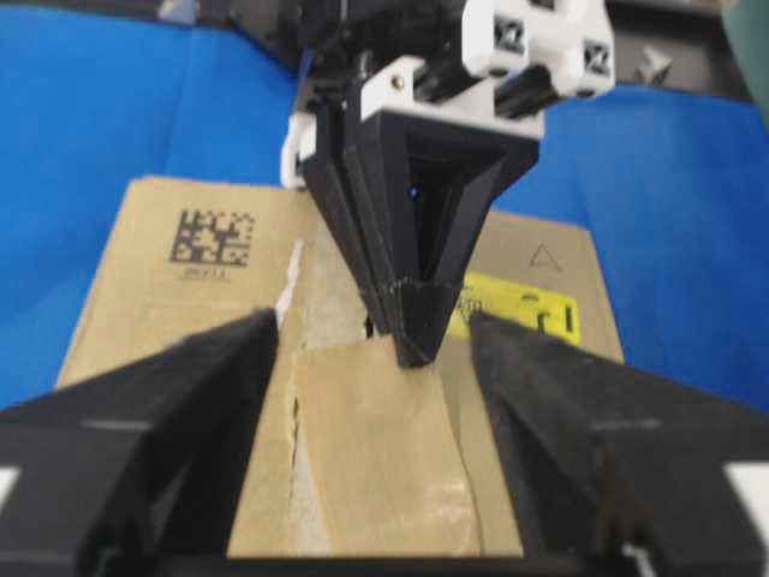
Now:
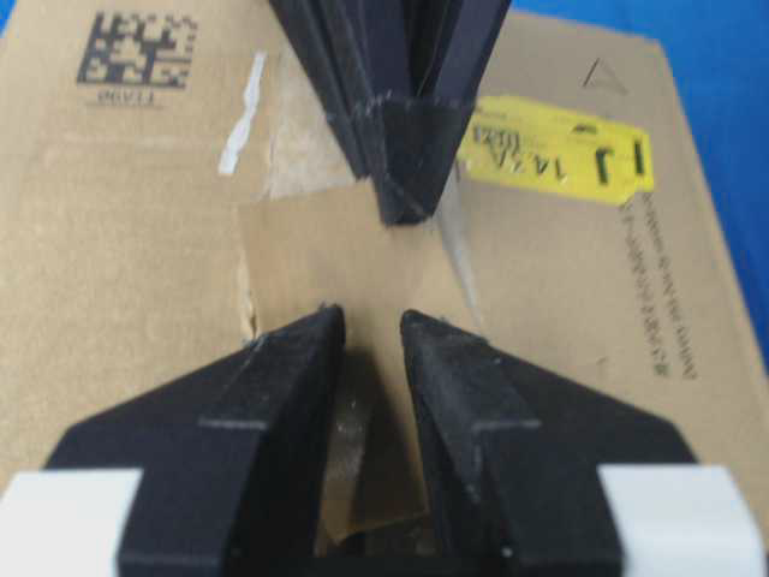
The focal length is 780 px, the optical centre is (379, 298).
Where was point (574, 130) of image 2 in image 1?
[522, 298]
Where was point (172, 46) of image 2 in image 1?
[236, 235]
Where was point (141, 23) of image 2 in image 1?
[214, 218]
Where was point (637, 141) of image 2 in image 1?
[568, 306]
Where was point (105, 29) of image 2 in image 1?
[188, 222]
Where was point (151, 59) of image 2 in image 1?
[222, 244]
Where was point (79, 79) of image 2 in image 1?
[172, 259]
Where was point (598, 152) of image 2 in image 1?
[539, 314]
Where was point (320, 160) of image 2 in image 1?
[341, 319]
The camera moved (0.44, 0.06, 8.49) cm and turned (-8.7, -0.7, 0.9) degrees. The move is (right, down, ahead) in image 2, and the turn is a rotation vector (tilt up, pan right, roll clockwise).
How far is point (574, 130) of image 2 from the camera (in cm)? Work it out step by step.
In image 1: (522, 298)
Lens distortion: small
Without the rotation = (522, 298) rotated by (8.7, 0.7, -0.9) degrees = (533, 176)
Parallax in y = 176 - 130 = 46 px
Pixels from centre = 176 - 298 = -122 px
Depth = (focal length · move down - pixels from centre · move ahead) / parallax = (780 · 0.06 - (-122) · 8.49) / 46 = (46.8 - (-1035.78)) / 46 = 1082.58 / 46 = 23.5 cm
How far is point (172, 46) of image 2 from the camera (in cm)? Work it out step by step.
In image 1: (236, 235)
Lens distortion: small
Without the rotation = (236, 235) rotated by (8.7, 0.7, -0.9) degrees = (241, 116)
Parallax in y = 116 - 46 = 70 px
Pixels from centre = 116 - 298 = -182 px
Depth = (focal length · move down - pixels from centre · move ahead) / parallax = (780 · 0.06 - (-182) · 8.49) / 70 = (46.8 - (-1545.18)) / 70 = 1591.98 / 70 = 22.7 cm
